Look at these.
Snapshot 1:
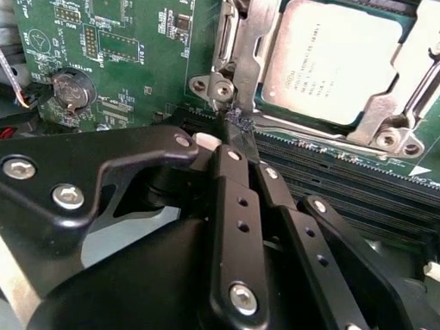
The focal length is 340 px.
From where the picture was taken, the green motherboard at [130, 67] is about 158 mm away.
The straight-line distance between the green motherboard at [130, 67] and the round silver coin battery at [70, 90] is 37 mm.
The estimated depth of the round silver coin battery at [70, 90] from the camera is 170 mm.
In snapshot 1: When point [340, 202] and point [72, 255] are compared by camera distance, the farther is point [340, 202].
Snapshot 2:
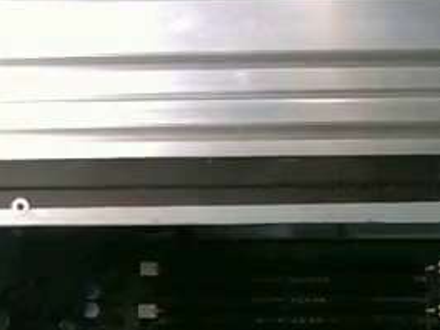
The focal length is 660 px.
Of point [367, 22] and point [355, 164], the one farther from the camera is point [367, 22].
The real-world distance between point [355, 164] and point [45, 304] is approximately 217 mm.
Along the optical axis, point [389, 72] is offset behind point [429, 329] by 57 mm.
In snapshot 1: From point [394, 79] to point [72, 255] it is 117 mm.
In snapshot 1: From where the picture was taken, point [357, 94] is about 128 mm away.
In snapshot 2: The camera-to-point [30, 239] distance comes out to 352 mm.
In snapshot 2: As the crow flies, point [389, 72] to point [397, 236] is 95 mm.
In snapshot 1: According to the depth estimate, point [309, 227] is 99 mm from the camera.
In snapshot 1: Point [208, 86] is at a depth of 150 mm.
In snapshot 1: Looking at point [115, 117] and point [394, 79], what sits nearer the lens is point [394, 79].
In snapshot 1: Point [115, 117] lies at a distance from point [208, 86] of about 62 mm.
